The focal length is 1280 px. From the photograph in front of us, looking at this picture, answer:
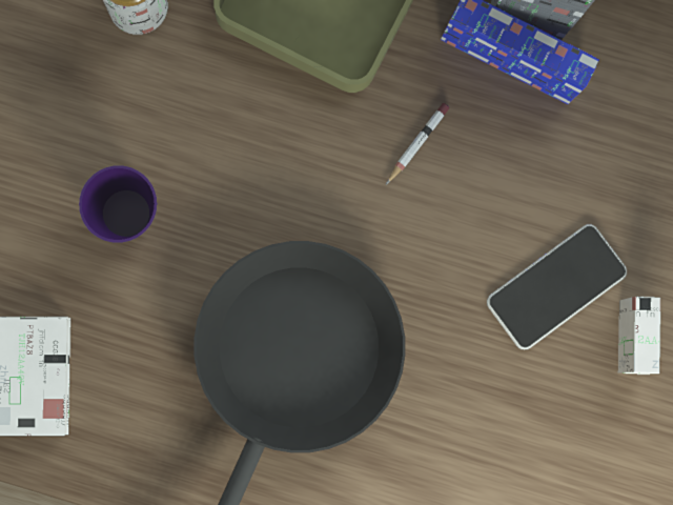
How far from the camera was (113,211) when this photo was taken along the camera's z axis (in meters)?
1.497

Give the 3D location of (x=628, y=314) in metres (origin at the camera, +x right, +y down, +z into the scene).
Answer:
(0.334, 0.070, 1.477)

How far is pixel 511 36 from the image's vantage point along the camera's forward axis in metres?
1.450

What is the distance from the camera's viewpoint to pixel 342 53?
1.530m

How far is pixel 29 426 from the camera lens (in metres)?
1.445

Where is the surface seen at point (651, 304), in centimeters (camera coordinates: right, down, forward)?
(35.4, 5.8, 145.1)

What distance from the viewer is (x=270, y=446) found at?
1.437 m

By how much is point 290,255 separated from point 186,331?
0.152 meters

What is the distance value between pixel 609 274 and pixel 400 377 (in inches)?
11.03

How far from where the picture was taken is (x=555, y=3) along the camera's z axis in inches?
55.41

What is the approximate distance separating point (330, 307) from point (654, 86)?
18.54 inches

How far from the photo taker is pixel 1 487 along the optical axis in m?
2.321

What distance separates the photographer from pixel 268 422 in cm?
147.9

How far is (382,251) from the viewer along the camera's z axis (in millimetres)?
1511

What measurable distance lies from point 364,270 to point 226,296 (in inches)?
6.36

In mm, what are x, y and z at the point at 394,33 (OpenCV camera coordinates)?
(68, -256, 1499)
